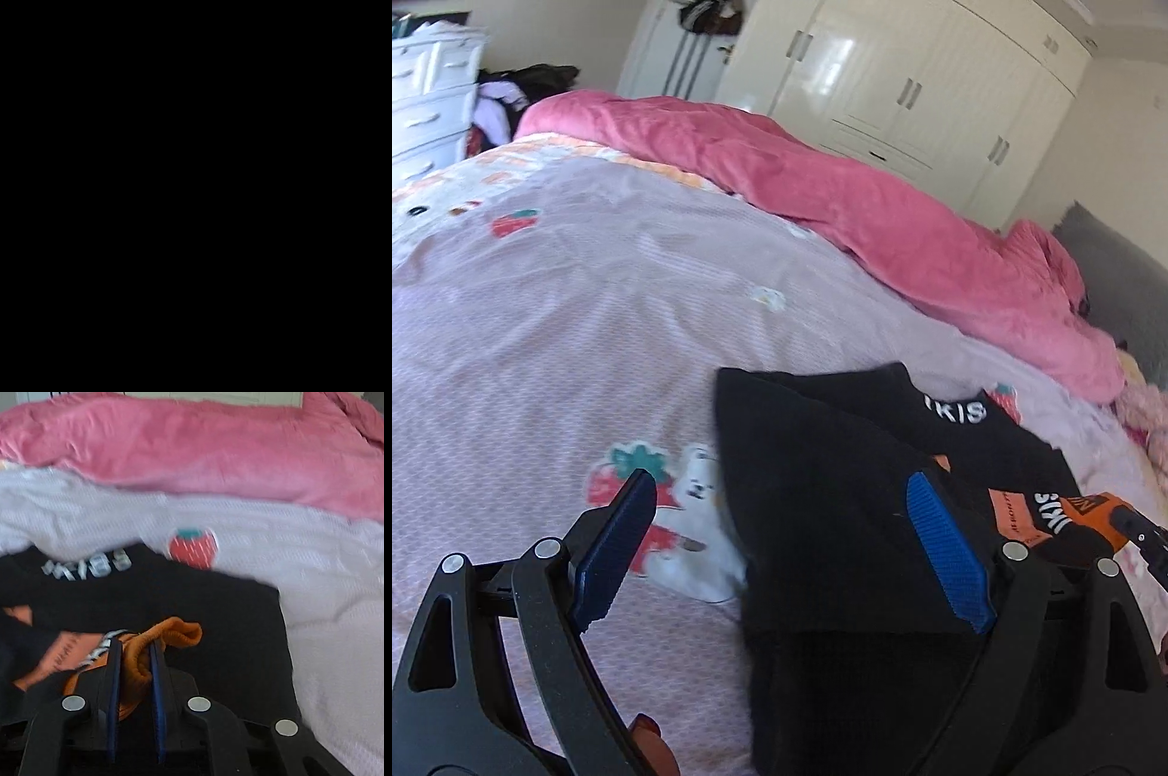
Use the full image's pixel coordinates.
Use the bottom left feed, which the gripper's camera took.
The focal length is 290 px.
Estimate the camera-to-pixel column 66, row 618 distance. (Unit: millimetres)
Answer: ~233 millimeters
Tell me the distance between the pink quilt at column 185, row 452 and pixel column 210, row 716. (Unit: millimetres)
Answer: ~397 millimeters
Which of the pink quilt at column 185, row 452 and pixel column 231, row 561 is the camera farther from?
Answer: the pink quilt at column 185, row 452
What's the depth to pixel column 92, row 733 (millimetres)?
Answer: ~64 millimeters
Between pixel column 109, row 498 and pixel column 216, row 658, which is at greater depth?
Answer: pixel column 109, row 498
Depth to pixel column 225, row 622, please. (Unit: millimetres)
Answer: ~246 millimeters
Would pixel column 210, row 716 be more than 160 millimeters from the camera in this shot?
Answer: no
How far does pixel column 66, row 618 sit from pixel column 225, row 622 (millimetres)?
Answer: ~139 millimeters
